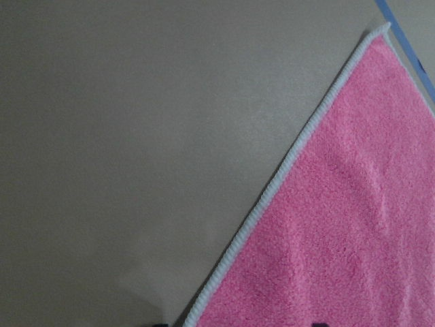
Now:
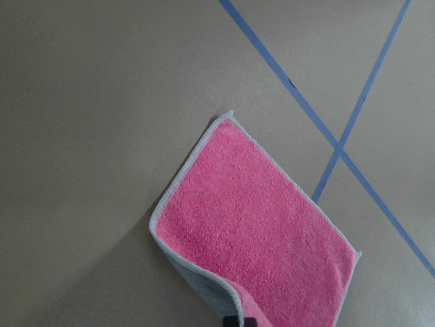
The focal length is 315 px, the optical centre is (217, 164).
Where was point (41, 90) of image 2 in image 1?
[139, 50]
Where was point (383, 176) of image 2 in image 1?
out of view
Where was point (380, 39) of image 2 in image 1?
out of view
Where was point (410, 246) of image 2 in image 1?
out of view
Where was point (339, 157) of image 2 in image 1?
out of view
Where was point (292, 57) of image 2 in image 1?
[422, 32]
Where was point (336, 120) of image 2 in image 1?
out of view
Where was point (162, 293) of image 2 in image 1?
out of view
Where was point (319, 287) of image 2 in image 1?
out of view
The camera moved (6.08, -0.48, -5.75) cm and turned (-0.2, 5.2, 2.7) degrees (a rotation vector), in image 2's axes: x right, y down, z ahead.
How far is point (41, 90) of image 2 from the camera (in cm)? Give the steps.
Same point in image 1: (139, 50)
Lens distortion: small
With the camera's turn undone = (139, 50) rotated by (0.2, -5.2, -2.7) degrees = (102, 50)
Shift in x = 102 - 41 = 61 px
Pixels from centre = 102 - 217 = -115 px
Depth = (focal length × move right - pixels from centre × move ahead) / shift = (315 × 6.08 - (-115) × (-5.75)) / 61 = (1915.2 - 661.25) / 61 = 1253.95 / 61 = 20.6 cm
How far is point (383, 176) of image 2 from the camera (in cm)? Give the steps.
Same point in image 1: out of view, so can't triangulate
Estimated depth ≈ 40.7 cm
